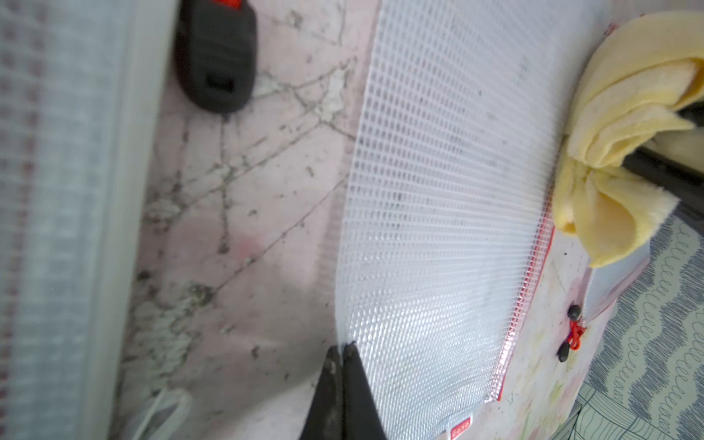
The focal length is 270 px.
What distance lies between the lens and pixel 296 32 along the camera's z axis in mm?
62

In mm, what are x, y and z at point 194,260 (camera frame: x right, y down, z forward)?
(-37, 9, 63)

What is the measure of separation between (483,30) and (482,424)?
0.246 m

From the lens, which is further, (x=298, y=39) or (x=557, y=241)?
(x=557, y=241)

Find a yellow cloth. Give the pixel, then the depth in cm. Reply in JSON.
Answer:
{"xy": [617, 147], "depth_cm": 13.3}

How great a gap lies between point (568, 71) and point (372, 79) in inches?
5.14

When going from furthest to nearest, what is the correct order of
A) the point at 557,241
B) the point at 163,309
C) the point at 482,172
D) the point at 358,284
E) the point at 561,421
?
the point at 561,421 > the point at 557,241 > the point at 482,172 > the point at 358,284 > the point at 163,309

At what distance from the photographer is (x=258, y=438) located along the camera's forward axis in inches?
3.53

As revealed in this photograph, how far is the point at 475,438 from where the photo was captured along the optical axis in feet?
0.709

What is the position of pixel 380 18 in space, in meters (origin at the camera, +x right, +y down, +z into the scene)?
(0.008, -0.051, 0.072)

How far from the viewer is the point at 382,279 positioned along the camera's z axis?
101 mm

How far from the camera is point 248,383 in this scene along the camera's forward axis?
81mm

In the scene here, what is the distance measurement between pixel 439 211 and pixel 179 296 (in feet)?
0.291

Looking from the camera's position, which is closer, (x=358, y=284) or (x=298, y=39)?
(x=298, y=39)

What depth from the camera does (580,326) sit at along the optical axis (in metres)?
0.318

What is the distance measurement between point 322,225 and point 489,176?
0.083m

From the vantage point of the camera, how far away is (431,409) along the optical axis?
0.505ft

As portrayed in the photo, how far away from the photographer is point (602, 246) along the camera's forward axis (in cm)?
14.7
